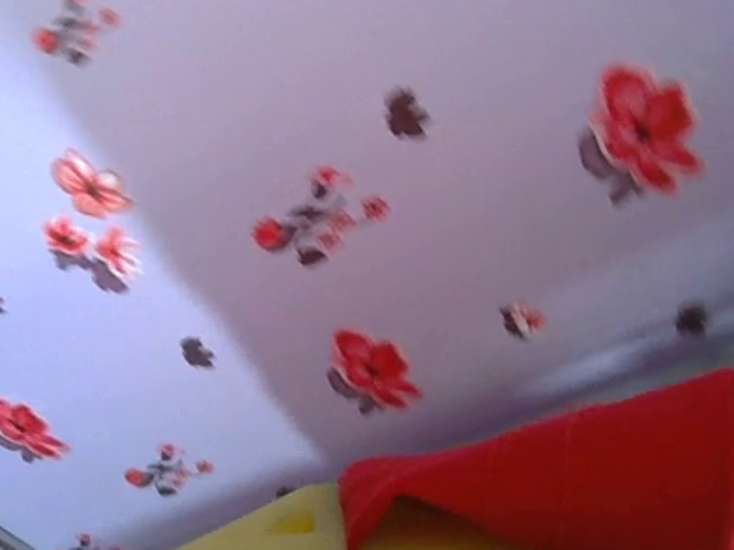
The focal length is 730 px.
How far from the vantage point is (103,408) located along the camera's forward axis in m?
0.793

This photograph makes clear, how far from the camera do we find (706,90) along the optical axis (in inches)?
20.73

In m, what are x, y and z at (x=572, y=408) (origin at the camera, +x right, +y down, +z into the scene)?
(0.201, 0.131, 0.735)

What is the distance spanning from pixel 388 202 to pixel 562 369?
245 millimetres

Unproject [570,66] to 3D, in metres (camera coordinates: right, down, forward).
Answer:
(0.146, -0.150, 0.522)

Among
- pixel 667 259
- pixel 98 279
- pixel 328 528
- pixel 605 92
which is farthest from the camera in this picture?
pixel 98 279

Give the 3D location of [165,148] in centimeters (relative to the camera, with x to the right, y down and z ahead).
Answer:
(-16.5, -10.4, 58.8)

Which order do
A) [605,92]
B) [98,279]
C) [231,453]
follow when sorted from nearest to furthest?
[605,92] → [98,279] → [231,453]

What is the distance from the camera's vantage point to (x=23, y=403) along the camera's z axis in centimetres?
79.9

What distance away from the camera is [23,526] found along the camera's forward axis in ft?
3.124

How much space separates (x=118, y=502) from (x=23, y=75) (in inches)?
21.97

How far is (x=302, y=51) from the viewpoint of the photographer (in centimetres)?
52.8

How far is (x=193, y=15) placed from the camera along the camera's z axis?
517mm

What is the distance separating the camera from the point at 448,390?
2.407ft

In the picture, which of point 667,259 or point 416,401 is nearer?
point 667,259

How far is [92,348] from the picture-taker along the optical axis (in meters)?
0.738

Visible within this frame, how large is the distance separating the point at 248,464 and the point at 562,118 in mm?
519

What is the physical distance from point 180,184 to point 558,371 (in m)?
0.391

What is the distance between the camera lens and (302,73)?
54.0 centimetres

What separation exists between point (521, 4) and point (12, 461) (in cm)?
76.8

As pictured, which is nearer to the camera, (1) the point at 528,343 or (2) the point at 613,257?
(2) the point at 613,257

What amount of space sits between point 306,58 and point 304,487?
51.2 cm

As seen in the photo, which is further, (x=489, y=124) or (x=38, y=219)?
(x=38, y=219)
